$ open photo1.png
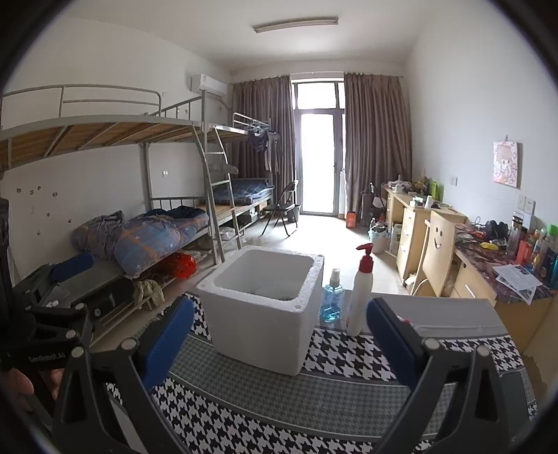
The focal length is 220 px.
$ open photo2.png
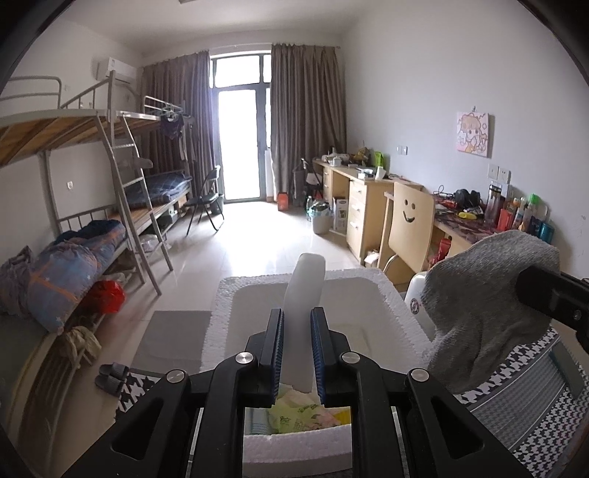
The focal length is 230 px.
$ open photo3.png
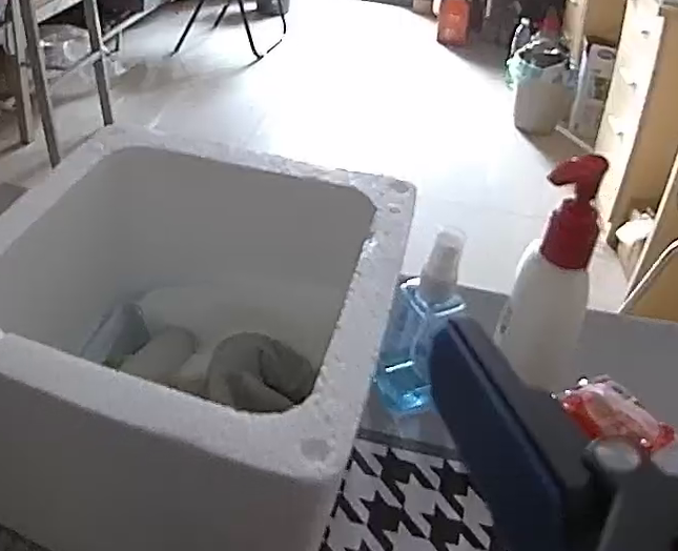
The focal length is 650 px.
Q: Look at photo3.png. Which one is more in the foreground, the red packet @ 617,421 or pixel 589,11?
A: the red packet @ 617,421
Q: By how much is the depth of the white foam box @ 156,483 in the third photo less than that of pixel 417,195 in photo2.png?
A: 0.75 m
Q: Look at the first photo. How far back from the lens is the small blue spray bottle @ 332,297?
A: approximately 0.43 m
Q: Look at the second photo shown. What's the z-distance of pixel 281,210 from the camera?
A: approximately 3.22 m
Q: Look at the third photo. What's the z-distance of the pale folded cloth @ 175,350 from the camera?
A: approximately 0.35 m
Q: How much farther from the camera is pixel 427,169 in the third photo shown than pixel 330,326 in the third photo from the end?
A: 1.72 m
